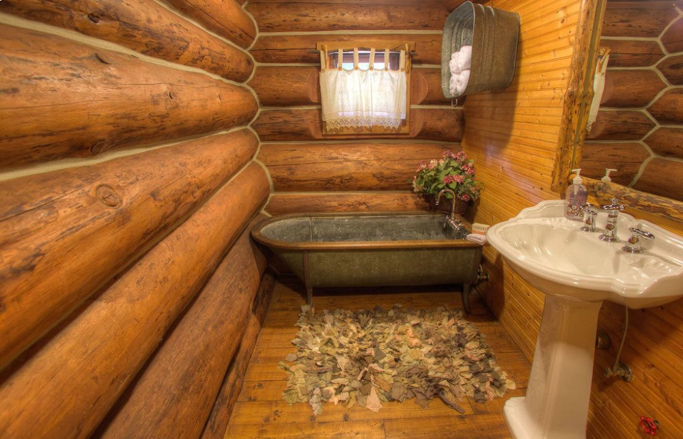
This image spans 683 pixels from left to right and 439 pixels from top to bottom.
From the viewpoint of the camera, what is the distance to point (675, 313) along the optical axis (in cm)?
120

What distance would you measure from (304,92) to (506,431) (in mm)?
2904

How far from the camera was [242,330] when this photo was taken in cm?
203

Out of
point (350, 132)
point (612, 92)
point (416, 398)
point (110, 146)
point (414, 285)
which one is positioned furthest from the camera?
point (350, 132)

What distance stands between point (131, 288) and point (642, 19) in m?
2.21

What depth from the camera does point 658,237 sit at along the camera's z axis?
1.20 metres

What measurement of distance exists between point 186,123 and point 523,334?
2.48 metres

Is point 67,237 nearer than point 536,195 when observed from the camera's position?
Yes

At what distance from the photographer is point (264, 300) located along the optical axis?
8.79ft

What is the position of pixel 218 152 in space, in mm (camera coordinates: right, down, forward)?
(-795, -434, 2072)

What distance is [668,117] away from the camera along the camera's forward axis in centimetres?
119

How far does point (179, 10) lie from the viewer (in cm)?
174

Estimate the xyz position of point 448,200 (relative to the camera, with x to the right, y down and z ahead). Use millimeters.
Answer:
(980, -175, 2930)

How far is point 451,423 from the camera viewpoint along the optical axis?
1.78m

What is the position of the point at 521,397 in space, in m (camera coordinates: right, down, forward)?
(1.02, 1.01, 1.82)

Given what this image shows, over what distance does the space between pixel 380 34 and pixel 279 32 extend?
35.9 inches

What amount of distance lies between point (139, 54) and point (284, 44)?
177cm

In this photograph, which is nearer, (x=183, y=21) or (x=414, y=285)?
(x=183, y=21)

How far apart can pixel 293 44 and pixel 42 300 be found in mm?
2779

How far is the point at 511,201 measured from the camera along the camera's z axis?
2.32 metres

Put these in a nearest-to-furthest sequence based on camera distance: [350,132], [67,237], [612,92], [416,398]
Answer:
[67,237] < [612,92] < [416,398] < [350,132]

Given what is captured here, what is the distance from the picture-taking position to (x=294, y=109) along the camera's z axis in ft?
10.1

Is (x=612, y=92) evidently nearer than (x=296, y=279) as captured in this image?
Yes
